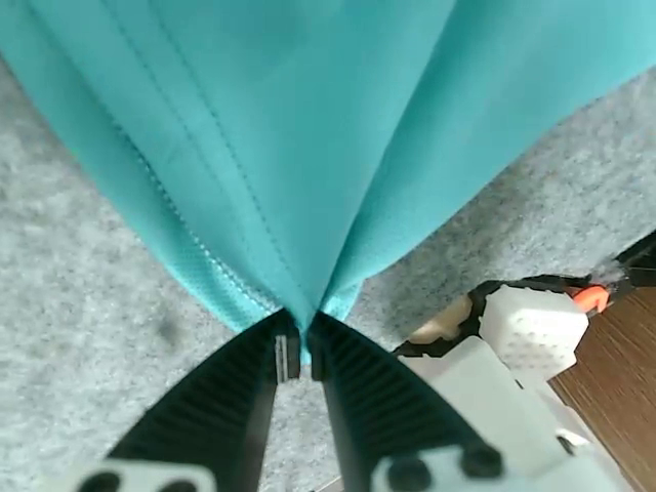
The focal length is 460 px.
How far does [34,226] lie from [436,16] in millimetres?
108

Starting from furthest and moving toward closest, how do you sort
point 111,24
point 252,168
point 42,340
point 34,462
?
point 34,462 → point 42,340 → point 252,168 → point 111,24

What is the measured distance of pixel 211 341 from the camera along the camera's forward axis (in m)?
0.163

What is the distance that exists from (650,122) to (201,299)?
0.166m

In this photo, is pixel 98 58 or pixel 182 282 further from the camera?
pixel 182 282

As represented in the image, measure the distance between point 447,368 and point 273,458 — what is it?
0.342ft

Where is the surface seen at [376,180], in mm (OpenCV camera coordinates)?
(14, -18, 127)

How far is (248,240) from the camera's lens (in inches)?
4.84

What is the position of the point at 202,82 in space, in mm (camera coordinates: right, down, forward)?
(-26, -35, 99)

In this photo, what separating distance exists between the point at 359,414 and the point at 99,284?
84 mm

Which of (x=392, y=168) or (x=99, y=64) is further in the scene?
(x=392, y=168)

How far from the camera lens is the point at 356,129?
0.379 ft

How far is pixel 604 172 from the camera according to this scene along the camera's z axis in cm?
17.6

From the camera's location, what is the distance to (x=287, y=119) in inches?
4.29

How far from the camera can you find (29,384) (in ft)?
0.484

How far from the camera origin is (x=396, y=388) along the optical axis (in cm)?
9.7

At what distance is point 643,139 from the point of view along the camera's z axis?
6.71 inches

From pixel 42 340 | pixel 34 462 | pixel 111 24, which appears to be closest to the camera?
pixel 111 24

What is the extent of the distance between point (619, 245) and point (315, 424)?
0.545ft

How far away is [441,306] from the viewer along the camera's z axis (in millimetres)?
193

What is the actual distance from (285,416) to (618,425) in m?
0.256

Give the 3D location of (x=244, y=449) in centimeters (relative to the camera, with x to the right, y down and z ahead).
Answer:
(-1.5, 3.7, 8.4)

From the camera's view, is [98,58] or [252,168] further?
[252,168]
